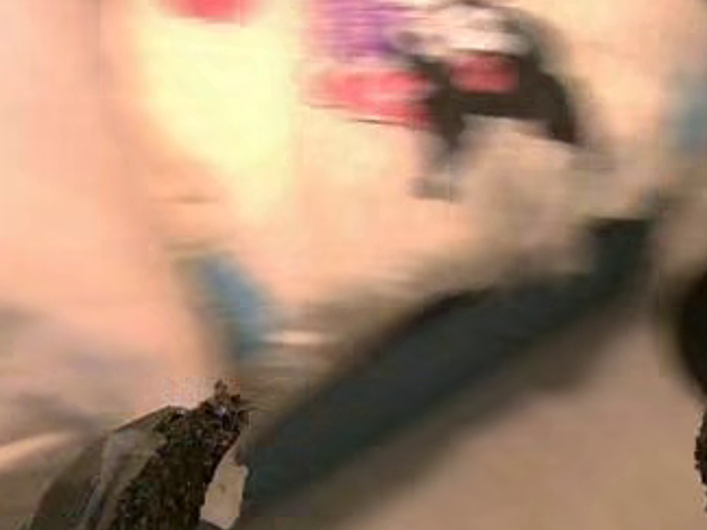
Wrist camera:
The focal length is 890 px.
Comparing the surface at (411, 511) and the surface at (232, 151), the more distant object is the surface at (411, 511).
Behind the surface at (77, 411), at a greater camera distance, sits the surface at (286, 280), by 6 in.
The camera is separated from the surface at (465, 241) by 28 in.
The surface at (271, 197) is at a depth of 26 in.
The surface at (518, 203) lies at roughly 30 in from the camera.
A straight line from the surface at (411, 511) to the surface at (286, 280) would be 16 in long.
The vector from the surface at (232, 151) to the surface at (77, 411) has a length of 10 in.
